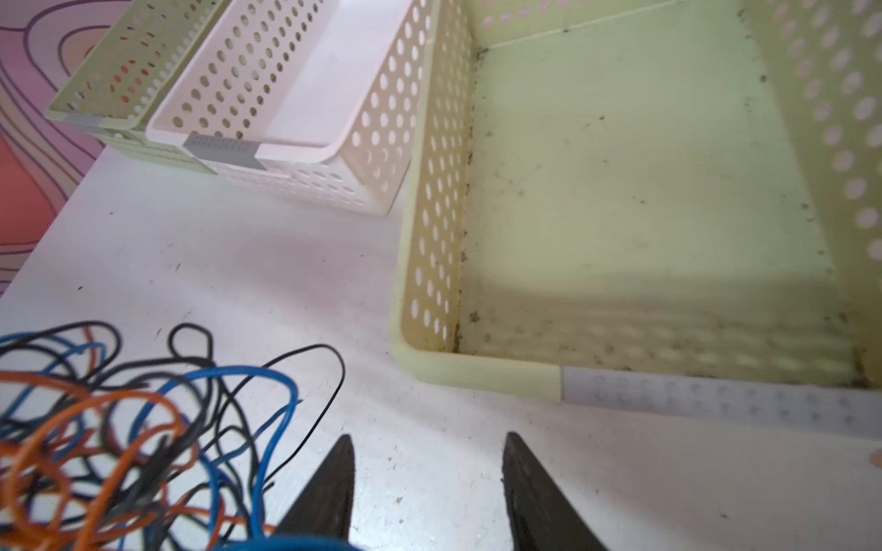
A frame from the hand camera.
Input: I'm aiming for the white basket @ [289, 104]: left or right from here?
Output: Left
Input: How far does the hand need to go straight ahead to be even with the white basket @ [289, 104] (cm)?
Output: 32.8 cm
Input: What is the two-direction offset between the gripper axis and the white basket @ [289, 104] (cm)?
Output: Left 14.5 cm, then up 9.1 cm
